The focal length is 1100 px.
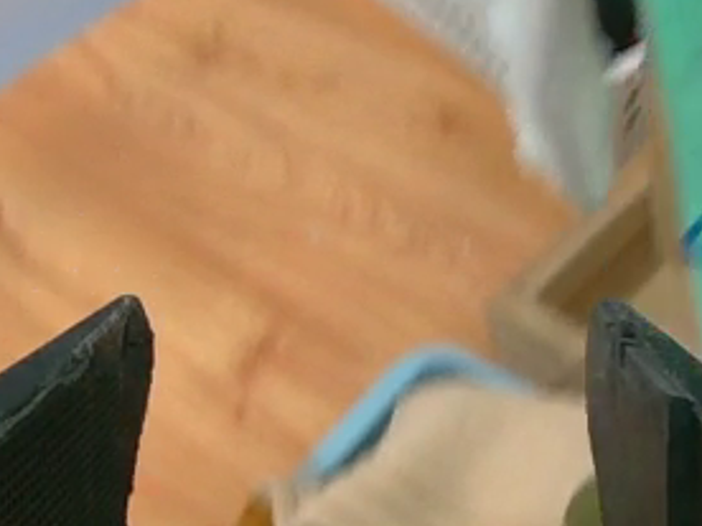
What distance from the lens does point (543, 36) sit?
24.7 centimetres

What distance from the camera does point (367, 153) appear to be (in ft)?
2.03

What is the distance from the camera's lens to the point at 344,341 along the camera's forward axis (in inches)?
21.05

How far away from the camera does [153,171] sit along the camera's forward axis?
2.132ft

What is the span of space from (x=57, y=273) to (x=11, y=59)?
247 millimetres

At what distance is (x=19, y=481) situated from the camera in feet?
0.33

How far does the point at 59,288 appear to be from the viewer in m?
0.60

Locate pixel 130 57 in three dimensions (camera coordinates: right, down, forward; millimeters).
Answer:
(-146, -139, 733)

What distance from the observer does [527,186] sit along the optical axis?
0.57 meters

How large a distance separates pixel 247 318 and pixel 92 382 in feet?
1.42

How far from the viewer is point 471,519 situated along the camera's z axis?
326mm

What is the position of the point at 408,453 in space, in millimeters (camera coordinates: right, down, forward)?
(18, 58, 342)

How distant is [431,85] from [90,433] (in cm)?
54.3

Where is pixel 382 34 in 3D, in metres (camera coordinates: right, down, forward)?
(0.021, -0.146, 0.689)

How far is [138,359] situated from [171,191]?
49.9 cm

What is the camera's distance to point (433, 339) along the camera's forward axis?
1.713 feet

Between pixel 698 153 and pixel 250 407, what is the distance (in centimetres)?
30.4
